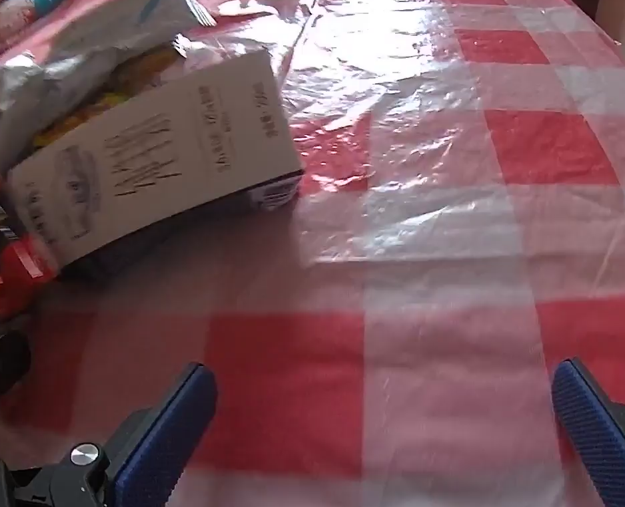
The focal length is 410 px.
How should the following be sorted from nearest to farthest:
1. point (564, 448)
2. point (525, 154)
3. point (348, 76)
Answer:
point (564, 448), point (525, 154), point (348, 76)

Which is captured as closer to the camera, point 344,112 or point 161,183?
point 161,183

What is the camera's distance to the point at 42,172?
0.482 feet

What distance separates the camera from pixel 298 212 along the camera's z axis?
0.166 metres

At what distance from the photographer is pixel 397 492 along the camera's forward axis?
0.318 feet

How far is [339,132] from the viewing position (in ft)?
0.632

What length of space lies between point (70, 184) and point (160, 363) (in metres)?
0.080

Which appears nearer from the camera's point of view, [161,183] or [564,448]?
[564,448]

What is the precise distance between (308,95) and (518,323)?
16.6 centimetres

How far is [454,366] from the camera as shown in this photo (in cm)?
11.5

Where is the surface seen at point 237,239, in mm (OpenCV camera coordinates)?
(-30, -6, 164)

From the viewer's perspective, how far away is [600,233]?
0.129 meters

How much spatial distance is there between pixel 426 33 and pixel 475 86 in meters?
0.080

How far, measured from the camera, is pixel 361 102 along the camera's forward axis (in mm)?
207

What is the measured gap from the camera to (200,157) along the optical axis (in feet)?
0.473

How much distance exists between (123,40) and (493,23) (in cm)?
26.4

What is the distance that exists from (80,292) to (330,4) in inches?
11.70

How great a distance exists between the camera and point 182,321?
146 mm

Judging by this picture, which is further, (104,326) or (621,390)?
(104,326)

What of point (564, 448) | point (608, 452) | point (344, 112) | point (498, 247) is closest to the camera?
point (608, 452)

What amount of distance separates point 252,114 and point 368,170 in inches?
2.22

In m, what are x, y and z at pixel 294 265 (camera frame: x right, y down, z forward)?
(-0.006, 0.004, 0.150)

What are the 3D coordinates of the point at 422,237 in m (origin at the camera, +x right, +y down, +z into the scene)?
(0.040, -0.006, 0.146)
